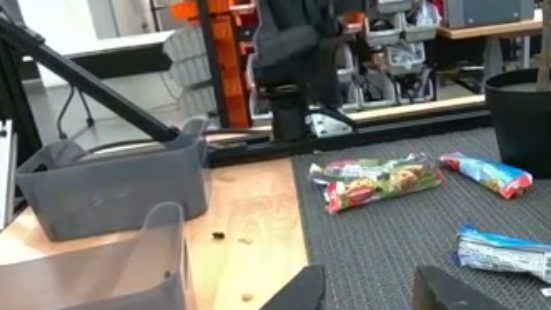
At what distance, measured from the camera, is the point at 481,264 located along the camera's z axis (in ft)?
1.335

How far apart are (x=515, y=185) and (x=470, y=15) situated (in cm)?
204.8

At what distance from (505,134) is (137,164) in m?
0.403

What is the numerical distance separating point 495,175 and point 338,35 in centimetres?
24.0

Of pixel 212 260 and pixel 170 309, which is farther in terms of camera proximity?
pixel 212 260

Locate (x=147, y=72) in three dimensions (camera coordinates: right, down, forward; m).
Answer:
(-0.999, -0.641, 4.420)

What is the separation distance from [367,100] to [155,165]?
2112 mm

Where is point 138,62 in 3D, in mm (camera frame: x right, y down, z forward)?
(-1058, -715, 4402)

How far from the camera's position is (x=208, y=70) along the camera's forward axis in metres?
3.237

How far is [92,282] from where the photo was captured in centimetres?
46.9

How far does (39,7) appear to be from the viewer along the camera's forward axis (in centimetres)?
447.2

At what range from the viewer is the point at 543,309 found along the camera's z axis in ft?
1.167

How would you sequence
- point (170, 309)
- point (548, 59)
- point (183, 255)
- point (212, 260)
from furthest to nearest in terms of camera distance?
point (548, 59) → point (212, 260) → point (183, 255) → point (170, 309)

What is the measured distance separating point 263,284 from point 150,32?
433.0 cm

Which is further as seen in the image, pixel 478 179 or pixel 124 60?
pixel 124 60

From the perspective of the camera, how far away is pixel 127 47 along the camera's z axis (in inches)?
172.42

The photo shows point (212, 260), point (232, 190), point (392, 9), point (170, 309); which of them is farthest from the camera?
point (392, 9)

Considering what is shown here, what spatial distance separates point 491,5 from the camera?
2355 mm

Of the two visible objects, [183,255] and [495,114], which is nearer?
[183,255]

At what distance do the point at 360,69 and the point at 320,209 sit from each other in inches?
81.03

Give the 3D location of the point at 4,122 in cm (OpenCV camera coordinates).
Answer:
(-35.5, -4.1, 74.6)

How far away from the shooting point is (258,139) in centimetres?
82.8

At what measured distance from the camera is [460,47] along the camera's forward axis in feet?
8.451
